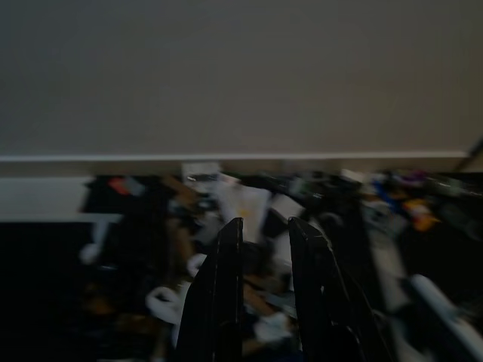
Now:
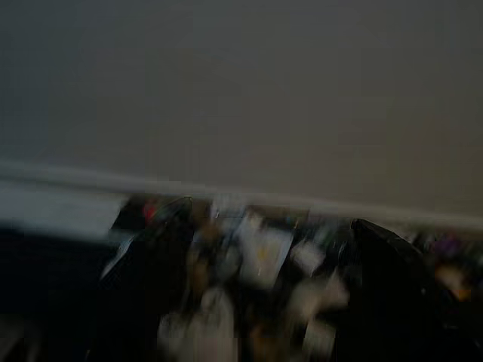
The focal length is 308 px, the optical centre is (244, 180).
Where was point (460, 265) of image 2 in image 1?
[426, 196]
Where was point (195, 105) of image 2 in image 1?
[150, 65]
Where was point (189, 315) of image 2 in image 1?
[177, 282]
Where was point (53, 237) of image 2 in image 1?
[18, 228]
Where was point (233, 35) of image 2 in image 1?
out of view
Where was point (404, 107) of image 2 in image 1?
[366, 45]
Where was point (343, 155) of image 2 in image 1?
[309, 103]
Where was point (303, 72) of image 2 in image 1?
[261, 17]
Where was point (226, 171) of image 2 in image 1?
[193, 134]
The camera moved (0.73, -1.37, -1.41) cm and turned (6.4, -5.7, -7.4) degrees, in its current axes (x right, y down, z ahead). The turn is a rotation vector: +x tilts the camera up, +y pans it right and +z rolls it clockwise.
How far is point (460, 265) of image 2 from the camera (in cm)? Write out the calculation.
Match in image 1: (426, 196)
Lens distortion: small
Corrected for the turn = (426, 196) rotated by (-6.4, 5.7, 7.4) degrees = (467, 261)
Parallax in x = 467 - 460 = 7 px, too small to triangulate
Depth by eye ≈ 75.6 cm
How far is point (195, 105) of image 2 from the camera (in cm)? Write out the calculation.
Match in image 1: (150, 65)
Lens distortion: small
Corrected for the turn = (150, 65) rotated by (-6.4, 5.7, 7.4) degrees = (198, 96)
Parallax in y = 96 - 105 = -9 px, too small to triangulate
Depth by eye ≈ 63.0 cm
